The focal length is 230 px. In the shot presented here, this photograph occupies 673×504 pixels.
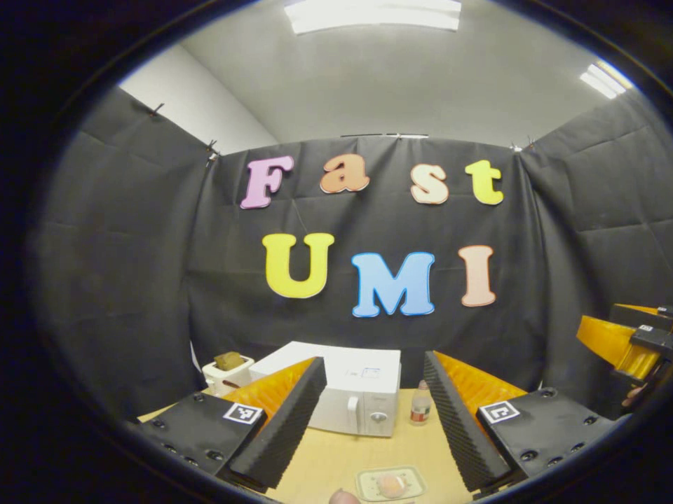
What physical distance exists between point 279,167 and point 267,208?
0.959 feet

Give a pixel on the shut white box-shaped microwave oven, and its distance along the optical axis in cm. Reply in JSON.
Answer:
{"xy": [356, 391], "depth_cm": 46.6}

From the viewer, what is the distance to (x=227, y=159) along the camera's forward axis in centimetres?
123.5

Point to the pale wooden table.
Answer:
(346, 458)

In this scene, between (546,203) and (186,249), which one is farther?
(186,249)

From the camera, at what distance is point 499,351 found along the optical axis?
2.551 feet

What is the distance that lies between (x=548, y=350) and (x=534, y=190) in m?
0.965

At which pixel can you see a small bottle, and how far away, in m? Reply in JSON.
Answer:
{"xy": [419, 412], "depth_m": 0.476}

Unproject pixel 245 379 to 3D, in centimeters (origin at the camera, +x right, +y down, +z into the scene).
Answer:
(-39.7, 56.9, 70.7)

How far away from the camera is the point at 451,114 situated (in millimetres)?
1902

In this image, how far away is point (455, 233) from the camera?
93.0 centimetres

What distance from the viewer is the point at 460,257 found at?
914 millimetres

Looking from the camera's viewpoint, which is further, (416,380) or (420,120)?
(420,120)

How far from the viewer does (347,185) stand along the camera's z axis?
1073mm

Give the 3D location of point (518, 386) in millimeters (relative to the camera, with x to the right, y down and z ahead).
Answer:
(938, 845, 682)

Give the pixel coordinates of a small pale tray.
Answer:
(390, 484)

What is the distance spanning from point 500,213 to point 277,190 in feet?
3.892

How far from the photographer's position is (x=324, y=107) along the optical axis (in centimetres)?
218.2

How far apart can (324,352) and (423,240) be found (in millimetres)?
688

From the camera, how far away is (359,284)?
0.987m

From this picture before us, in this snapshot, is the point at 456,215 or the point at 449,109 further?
the point at 449,109
